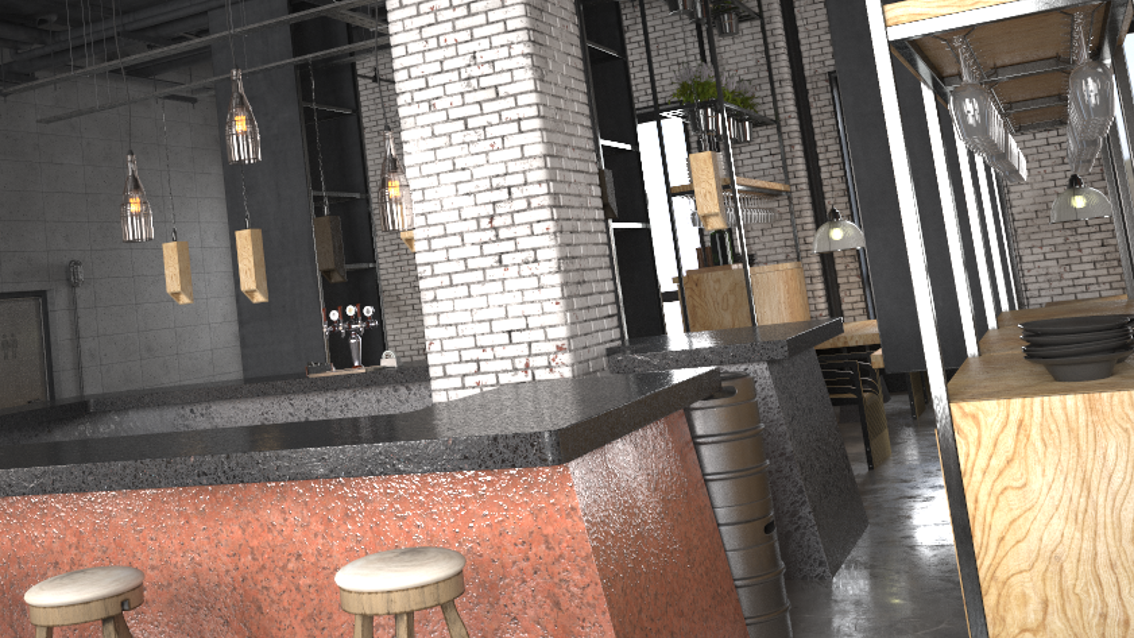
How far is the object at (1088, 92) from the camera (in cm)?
351.4
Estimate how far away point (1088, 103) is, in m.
3.596
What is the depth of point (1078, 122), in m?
4.136
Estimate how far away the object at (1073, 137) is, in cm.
458.2
